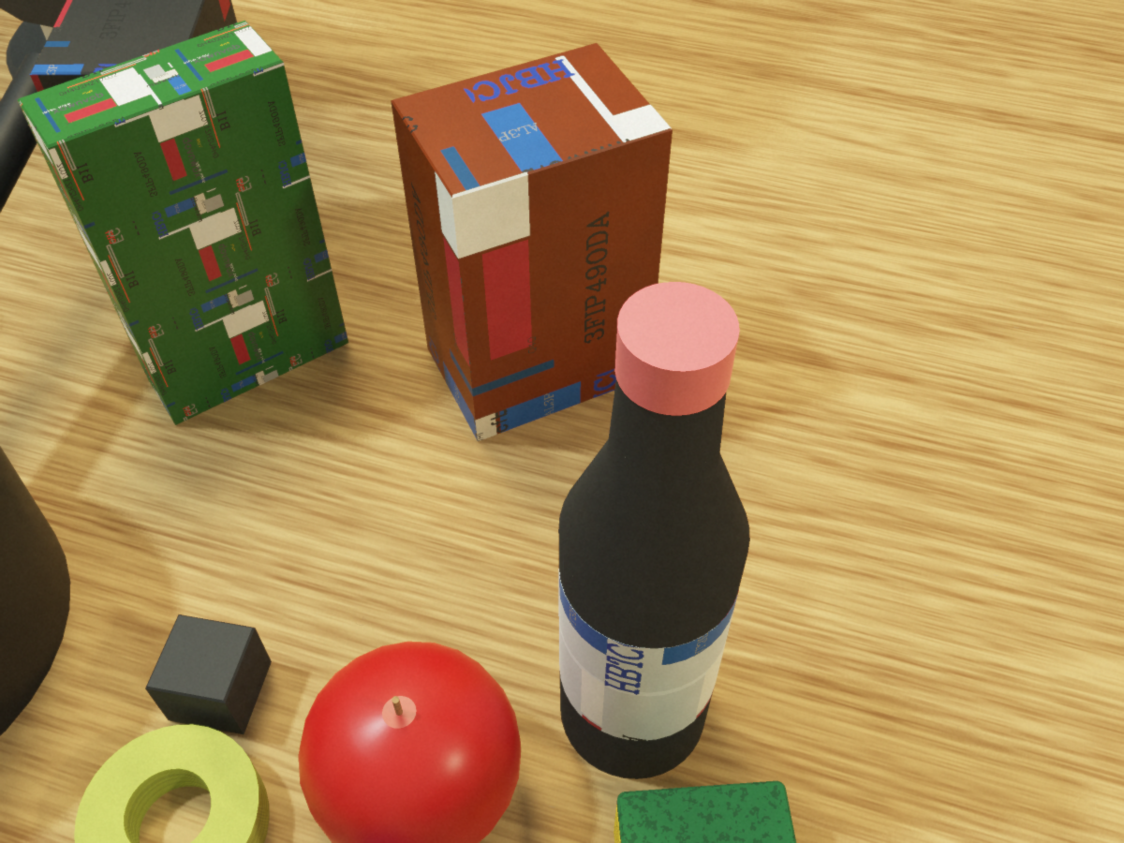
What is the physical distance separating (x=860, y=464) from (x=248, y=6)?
542 millimetres

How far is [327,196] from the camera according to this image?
0.648 meters

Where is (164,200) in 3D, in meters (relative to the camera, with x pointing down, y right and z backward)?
(-0.091, -0.165, -0.452)

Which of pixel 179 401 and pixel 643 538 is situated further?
pixel 179 401

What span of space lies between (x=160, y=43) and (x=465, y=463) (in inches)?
9.09

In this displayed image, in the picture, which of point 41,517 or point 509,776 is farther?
point 41,517

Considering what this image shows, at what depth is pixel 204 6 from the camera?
496 mm

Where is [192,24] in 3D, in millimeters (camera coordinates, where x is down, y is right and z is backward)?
(-176, -164, -484)

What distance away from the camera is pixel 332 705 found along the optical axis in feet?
1.247

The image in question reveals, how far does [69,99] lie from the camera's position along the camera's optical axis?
0.425m

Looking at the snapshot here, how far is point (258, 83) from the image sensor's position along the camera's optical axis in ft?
1.447

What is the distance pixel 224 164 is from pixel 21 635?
0.208 metres

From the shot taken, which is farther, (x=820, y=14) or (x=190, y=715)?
(x=820, y=14)

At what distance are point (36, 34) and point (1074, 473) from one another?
660 millimetres

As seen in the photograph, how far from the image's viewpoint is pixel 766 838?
38.1cm

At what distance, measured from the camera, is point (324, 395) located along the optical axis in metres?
0.554

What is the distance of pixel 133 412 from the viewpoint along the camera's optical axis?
547 millimetres
